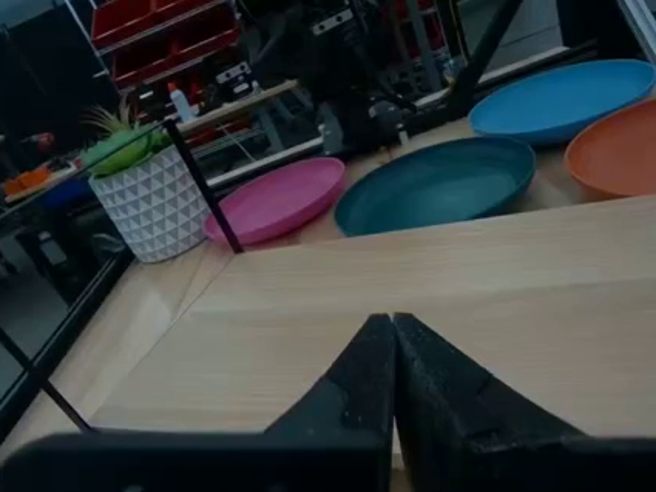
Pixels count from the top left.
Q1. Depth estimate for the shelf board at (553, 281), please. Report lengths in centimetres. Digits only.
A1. 27.8

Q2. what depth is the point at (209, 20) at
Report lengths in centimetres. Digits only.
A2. 327.1

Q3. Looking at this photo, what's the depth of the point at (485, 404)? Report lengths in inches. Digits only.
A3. 2.5

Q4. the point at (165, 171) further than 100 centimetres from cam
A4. No.

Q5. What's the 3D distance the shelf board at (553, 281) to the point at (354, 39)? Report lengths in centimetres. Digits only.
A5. 37.1

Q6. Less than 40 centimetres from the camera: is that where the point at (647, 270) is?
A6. Yes.

